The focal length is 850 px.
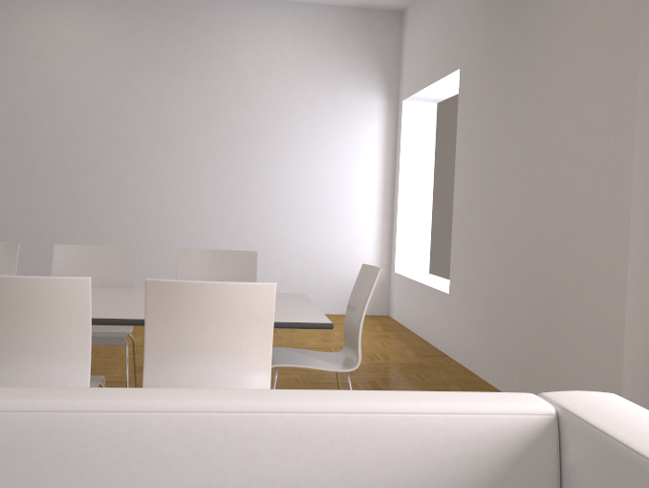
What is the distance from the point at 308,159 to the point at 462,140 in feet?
9.56

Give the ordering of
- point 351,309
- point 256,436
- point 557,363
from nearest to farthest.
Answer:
1. point 256,436
2. point 351,309
3. point 557,363

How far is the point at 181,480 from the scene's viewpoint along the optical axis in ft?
4.92

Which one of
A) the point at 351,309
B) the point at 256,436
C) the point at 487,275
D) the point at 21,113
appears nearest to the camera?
the point at 256,436

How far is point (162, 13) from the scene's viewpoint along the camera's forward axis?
9331 mm

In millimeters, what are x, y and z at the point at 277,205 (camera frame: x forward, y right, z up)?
(9585, -522, 437)

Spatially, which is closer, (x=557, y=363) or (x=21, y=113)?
(x=557, y=363)

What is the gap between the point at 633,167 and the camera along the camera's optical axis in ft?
13.2

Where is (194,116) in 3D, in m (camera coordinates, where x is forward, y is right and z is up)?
(9.43, -1.43, 1.41)

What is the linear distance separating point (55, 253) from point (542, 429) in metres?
3.98

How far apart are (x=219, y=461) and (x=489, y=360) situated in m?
4.80

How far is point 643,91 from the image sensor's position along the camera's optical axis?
13.1 feet

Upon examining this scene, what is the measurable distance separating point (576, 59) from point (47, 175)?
6.33 meters

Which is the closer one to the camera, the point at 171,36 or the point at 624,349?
the point at 624,349

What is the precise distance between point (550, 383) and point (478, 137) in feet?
7.57

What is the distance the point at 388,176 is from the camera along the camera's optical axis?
9722 mm

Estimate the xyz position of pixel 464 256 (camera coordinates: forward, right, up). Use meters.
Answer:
(6.83, 1.13, -0.10)

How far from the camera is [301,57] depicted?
9536 millimetres

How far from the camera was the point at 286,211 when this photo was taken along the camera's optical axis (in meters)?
9.60

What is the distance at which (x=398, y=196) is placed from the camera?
9.52 metres

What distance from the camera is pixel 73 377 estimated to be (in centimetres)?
317

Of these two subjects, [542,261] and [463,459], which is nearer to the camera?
[463,459]

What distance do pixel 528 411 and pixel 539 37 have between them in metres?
4.17
